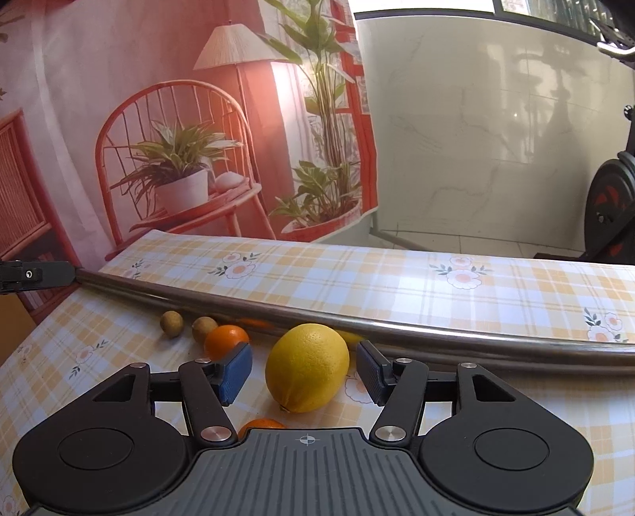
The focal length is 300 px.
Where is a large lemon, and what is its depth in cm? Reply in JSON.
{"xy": [307, 364], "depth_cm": 17.8}
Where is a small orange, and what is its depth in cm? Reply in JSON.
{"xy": [221, 339], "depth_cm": 23.3}
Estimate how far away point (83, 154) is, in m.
0.48
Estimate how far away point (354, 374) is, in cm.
21.9
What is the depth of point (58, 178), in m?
0.46
